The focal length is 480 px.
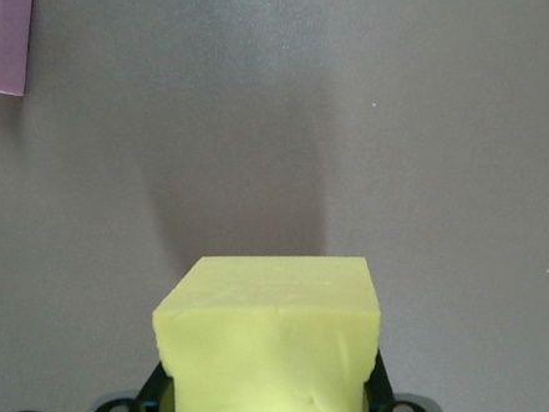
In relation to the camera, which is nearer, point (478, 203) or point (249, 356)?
point (249, 356)

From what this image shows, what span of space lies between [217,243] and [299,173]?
5.1 centimetres

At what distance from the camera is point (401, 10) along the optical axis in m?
0.219

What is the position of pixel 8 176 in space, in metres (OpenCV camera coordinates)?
(-0.121, -0.014, 0.226)

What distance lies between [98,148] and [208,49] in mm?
68

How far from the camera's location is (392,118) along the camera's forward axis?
22.6 centimetres

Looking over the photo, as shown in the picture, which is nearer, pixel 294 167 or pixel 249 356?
pixel 249 356

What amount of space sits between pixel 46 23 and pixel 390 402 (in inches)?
8.18

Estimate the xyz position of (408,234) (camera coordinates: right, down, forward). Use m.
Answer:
(0.066, 0.014, 0.234)

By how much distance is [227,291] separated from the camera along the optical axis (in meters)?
0.142

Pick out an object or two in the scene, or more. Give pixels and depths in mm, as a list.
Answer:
- yellow block (265,386): 133 mm

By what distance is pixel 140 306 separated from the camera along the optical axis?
9.31 inches

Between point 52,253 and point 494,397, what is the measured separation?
23.5 centimetres

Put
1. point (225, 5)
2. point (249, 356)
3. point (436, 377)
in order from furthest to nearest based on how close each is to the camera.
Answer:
point (436, 377)
point (225, 5)
point (249, 356)

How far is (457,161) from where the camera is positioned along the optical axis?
22.9 centimetres

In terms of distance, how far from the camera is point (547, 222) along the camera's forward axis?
235 millimetres

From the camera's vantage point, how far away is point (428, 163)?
0.229 metres

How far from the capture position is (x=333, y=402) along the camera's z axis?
13.3cm
